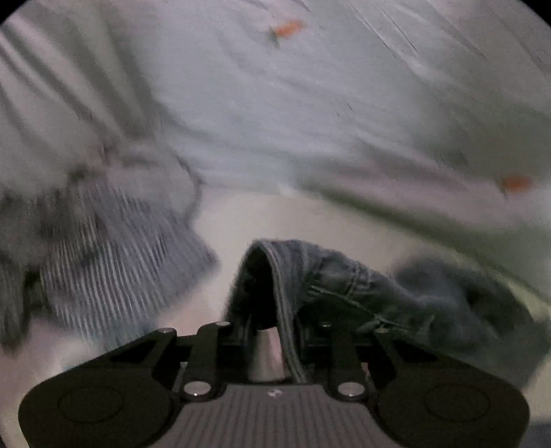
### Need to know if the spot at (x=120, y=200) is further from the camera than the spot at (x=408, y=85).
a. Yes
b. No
a. Yes

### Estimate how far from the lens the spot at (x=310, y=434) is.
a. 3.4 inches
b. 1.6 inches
b. 1.6 inches

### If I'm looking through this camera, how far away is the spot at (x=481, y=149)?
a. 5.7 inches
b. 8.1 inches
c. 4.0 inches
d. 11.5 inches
d. 11.5 inches

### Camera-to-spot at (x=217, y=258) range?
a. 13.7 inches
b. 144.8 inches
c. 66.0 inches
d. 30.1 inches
a. 13.7 inches

